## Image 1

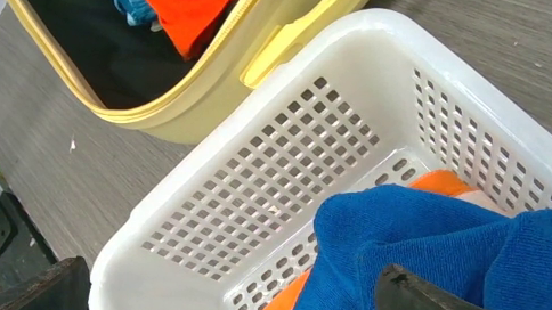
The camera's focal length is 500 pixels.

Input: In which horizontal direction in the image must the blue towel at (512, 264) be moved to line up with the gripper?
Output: Left
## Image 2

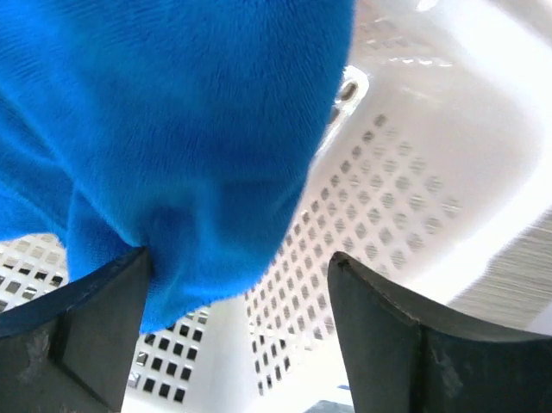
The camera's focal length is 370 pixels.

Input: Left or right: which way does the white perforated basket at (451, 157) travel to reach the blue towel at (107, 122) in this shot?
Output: Left
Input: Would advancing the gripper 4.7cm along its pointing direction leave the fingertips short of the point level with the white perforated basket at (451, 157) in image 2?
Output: No
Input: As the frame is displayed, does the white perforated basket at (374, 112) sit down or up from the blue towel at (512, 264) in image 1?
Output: Up
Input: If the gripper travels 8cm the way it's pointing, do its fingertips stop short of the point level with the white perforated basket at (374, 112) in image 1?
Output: Yes
